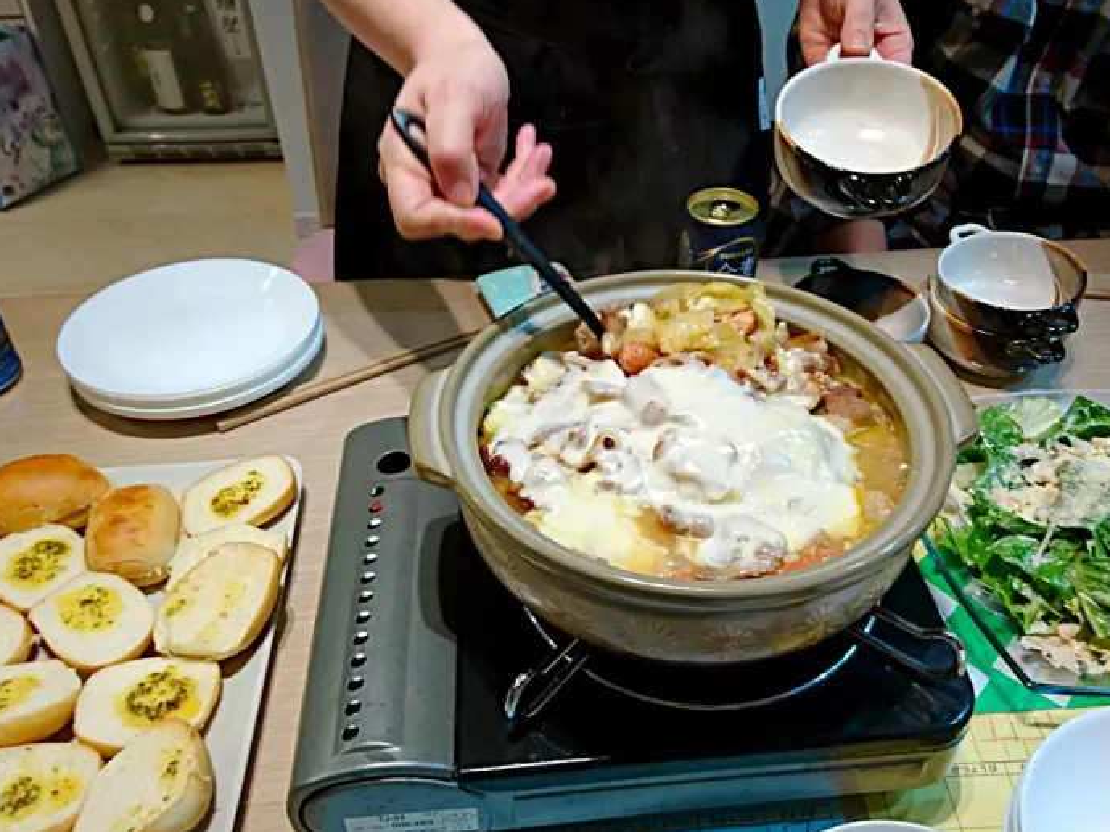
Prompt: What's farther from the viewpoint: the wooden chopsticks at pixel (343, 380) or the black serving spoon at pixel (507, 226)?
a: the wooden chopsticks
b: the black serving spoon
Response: a

